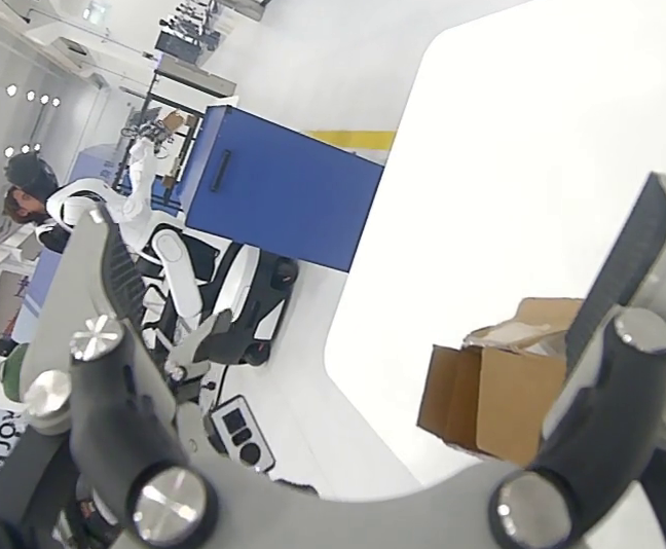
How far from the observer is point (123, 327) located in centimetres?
9.0

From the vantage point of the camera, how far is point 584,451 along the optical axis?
0.066m

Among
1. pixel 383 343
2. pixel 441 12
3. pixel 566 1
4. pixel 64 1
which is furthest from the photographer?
pixel 64 1

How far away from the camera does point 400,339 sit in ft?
2.205

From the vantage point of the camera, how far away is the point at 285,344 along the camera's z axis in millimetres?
2954

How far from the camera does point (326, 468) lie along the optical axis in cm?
227.2

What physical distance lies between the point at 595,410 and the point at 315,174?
65.83 inches

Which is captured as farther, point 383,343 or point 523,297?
point 383,343

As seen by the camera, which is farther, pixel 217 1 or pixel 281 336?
pixel 217 1

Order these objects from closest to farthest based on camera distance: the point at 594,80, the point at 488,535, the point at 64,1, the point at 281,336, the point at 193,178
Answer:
the point at 488,535, the point at 594,80, the point at 193,178, the point at 281,336, the point at 64,1

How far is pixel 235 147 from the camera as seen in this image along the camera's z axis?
1.566m

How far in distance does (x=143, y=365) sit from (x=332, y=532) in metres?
0.045

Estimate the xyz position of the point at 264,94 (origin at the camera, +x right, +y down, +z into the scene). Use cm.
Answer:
(-60.7, -174.9, 464.5)

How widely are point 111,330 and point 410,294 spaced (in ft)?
1.982

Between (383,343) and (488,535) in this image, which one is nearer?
(488,535)

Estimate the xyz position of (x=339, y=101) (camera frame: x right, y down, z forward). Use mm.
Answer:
(84, -1051, 2905)

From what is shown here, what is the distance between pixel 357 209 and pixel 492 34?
1.167 meters

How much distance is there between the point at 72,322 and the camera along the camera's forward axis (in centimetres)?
9.2

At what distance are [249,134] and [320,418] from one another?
4.569 feet

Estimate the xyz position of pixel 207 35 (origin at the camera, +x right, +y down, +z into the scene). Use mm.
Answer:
(-1490, -2908, 5693)

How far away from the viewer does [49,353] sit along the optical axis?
90mm

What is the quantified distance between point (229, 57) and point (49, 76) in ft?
7.712

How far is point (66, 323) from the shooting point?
92mm
